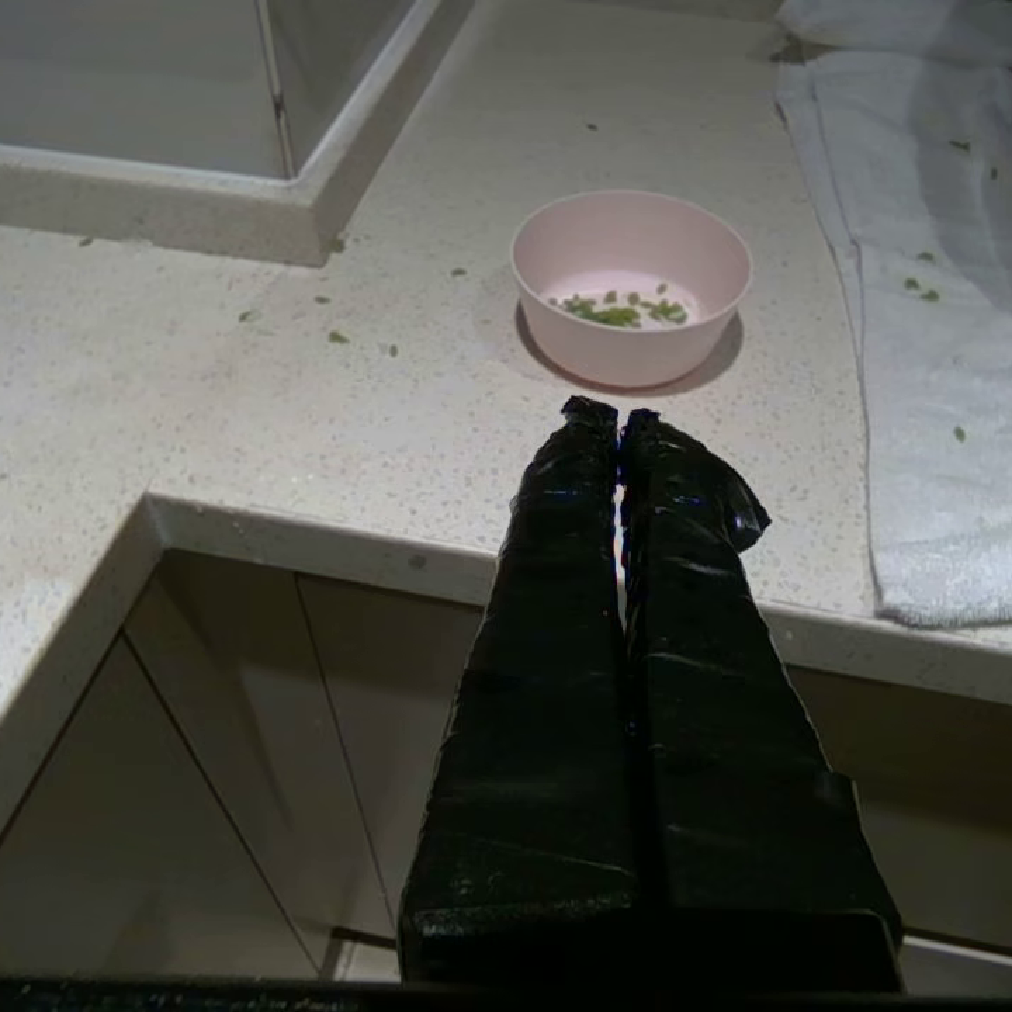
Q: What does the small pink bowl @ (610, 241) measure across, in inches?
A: 4.5
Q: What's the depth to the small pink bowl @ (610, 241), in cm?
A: 49.9
